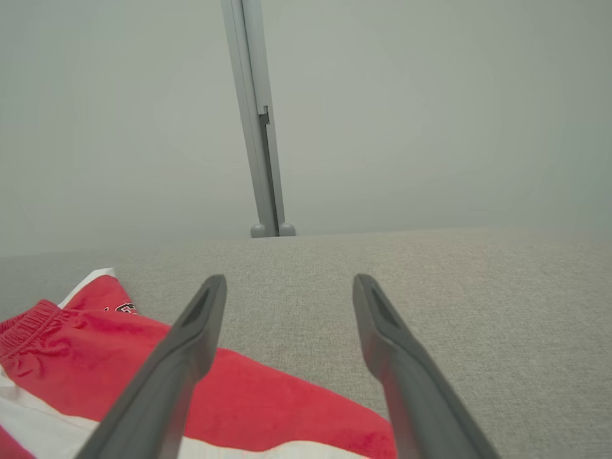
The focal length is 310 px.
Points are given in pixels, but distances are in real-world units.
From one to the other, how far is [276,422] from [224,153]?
0.633 metres

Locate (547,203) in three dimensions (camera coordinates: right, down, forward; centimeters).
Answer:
(52.9, -5.7, 72.5)

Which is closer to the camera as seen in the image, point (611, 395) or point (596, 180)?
point (611, 395)

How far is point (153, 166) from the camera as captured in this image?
0.725 metres

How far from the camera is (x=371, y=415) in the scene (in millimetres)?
170

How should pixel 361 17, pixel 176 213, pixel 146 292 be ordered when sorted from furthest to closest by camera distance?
pixel 176 213
pixel 361 17
pixel 146 292

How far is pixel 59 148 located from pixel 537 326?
0.929 metres

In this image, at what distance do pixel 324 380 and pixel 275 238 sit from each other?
0.818 ft

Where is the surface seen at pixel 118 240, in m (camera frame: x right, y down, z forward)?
(-0.506, 0.030, 0.815)

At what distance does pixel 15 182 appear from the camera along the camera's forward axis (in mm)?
747

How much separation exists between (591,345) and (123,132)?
82.8 centimetres

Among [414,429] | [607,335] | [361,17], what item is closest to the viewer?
[414,429]

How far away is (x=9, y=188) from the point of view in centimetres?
75.6

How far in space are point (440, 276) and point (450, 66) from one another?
468mm

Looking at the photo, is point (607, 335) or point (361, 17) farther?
point (361, 17)

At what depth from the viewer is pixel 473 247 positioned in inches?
15.05

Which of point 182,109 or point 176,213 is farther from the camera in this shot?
point 176,213

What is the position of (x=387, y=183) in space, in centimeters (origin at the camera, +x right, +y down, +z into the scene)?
(17.9, -10.0, 72.2)

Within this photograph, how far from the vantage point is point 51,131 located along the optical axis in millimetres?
690

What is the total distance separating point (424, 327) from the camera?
0.259 metres

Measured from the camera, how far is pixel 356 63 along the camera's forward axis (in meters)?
0.618

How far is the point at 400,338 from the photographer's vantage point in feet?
0.258

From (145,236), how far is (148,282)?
0.528 meters
